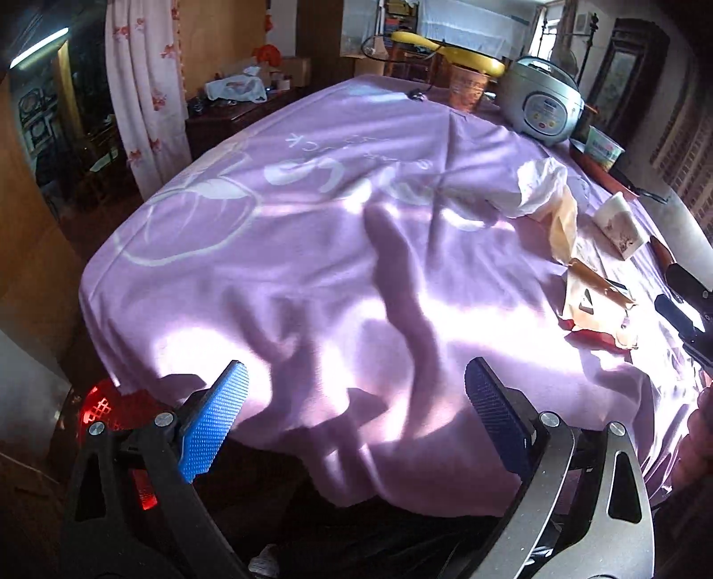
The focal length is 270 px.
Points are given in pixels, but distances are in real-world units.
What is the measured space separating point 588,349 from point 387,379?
0.183m

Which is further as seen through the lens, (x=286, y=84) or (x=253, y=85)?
(x=286, y=84)

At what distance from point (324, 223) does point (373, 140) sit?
0.188m

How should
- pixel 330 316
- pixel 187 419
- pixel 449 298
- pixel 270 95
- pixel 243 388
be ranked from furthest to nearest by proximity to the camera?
pixel 270 95
pixel 449 298
pixel 330 316
pixel 243 388
pixel 187 419

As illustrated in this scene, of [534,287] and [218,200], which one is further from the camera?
[218,200]

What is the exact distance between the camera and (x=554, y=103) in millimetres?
389

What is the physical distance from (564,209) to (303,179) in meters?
0.281

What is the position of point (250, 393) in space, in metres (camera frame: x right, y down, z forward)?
(-0.056, 0.056, 0.126)

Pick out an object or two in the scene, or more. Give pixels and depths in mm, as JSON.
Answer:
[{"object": "bench", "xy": [312, 276], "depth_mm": 187}]

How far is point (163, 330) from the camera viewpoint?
0.449 ft

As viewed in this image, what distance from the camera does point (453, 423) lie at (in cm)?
12.2

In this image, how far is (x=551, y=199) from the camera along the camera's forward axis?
23.1cm

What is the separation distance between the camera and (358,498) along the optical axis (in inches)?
4.22

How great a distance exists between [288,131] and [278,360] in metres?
0.320

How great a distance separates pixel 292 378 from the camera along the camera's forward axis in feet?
0.423

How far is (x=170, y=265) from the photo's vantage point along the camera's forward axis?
170 mm

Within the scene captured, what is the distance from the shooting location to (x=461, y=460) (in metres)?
0.112

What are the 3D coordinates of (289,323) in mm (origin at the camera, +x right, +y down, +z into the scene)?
(-37, 21, 146)
